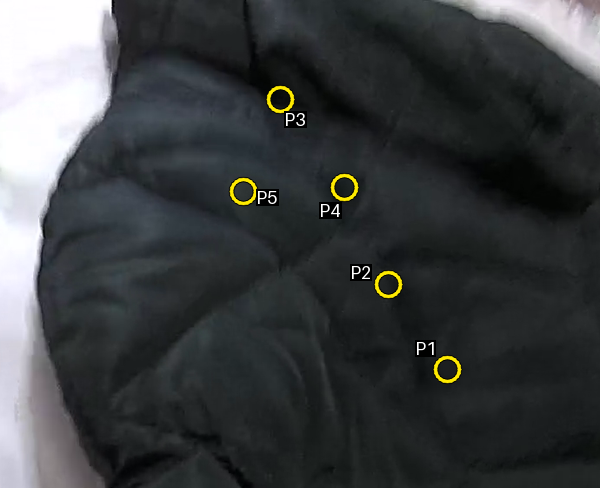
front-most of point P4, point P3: point P4
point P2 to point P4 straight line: 50 millimeters
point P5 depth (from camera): 182 millimeters
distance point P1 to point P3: 165 millimeters
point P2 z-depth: 198 millimeters
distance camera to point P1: 182 millimeters
